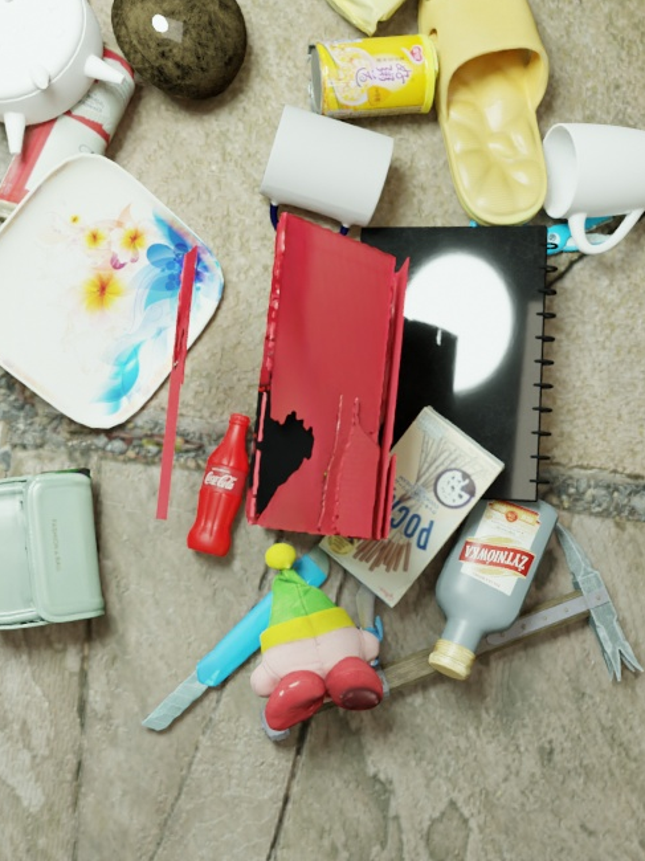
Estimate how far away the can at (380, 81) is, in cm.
105.5
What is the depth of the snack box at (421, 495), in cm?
100.3
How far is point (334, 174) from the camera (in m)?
1.00
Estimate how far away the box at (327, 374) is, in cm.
89.8
